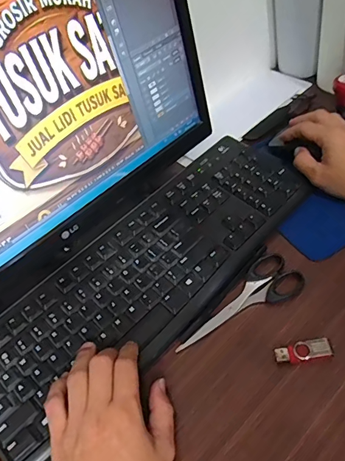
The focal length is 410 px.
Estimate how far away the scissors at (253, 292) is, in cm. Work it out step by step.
Edge pixels: (176, 348), (302, 288)
Actual span across the view ~ 14.7 cm
Span in the image = sqrt((302 - 176)**2 + (348 - 288)**2) = 140 px
Distance = focal length * actual span / span in the image = 410 * 14.7 / 140 = 43.0 cm
